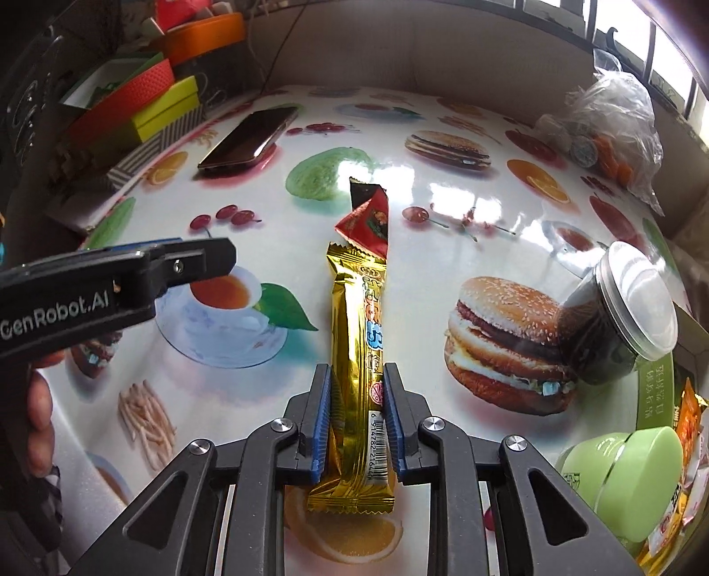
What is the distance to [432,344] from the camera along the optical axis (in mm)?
135

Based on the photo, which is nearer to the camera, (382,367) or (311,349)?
(382,367)

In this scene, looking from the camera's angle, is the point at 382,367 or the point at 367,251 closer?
the point at 382,367

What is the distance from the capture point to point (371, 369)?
105 mm

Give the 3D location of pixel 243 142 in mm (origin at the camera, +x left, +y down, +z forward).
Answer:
(124, -178, 250)

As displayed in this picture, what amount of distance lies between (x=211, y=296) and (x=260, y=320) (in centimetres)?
4.1

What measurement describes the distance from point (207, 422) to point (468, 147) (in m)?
0.334

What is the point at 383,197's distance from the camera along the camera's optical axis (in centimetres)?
15.7

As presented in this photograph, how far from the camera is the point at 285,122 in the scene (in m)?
0.273

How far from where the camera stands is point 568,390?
115 millimetres

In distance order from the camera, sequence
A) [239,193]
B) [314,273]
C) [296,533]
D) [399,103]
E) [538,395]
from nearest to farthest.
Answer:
[296,533]
[538,395]
[314,273]
[239,193]
[399,103]

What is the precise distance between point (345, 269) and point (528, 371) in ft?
0.373

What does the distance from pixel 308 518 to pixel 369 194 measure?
0.177 m

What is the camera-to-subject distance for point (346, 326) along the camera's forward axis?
0.361 feet

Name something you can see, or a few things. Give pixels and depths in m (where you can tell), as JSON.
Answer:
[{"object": "glossy tablecloth", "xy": [275, 239], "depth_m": 0.178}, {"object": "long gold snack bar", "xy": [359, 337], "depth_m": 0.109}, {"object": "pale green container", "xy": [629, 479]}, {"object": "orange packet", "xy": [691, 421]}, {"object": "red-and-black wrapper", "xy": [370, 222], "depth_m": 0.151}, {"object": "black phone", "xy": [248, 142], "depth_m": 0.248}]

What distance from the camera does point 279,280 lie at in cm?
16.0

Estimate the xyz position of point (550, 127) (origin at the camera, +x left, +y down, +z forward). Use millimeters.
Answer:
(-289, -255, 258)

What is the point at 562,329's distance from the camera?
0.426 ft
